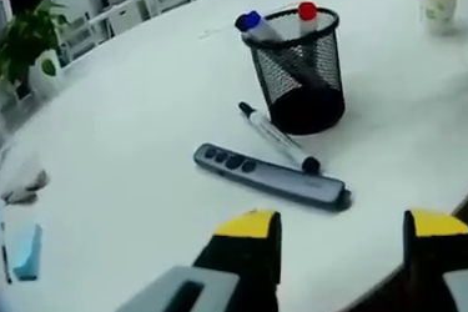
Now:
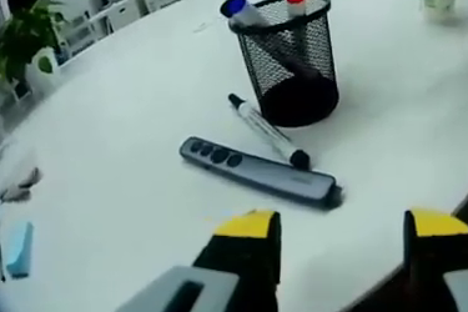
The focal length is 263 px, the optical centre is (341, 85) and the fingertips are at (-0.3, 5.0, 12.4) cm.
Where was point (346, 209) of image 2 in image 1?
[354, 211]
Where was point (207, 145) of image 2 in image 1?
[221, 152]
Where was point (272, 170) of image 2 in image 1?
[285, 175]
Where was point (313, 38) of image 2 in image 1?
[323, 52]
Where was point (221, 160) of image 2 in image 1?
[235, 166]
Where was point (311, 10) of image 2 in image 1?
[321, 26]
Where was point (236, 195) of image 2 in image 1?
[252, 200]
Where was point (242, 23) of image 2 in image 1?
[256, 37]
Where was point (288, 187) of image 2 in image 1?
[301, 192]
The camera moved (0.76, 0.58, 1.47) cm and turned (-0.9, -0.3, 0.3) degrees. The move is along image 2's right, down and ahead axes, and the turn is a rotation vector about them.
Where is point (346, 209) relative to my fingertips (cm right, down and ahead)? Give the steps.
In image 1: (354, 211)
Lens distortion: too large to triangulate
Depth: about 16.0 cm
Right of the camera: about 0.3 cm
Down from the camera: about 8.2 cm
From the fingertips = (right, down, depth) - fingertips = (0.3, 8.2, 16.0) - (-0.3, 5.0, 12.4) = (0.6, 3.2, 3.6) cm
If I closed now, would that point be between the fingertips? no
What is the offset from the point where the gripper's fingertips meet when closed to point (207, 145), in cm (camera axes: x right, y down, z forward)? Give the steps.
In image 1: (221, 152)
Lens distortion: too large to triangulate
Depth: about 20.3 cm
Right of the camera: about -11.6 cm
Down from the camera: about 5.2 cm
From the fingertips = (right, down, depth) - fingertips = (-11.6, 5.2, 20.3) - (-0.3, 5.0, 12.4) = (-11.3, 0.2, 7.9) cm
If I closed now, would that point be between the fingertips? no
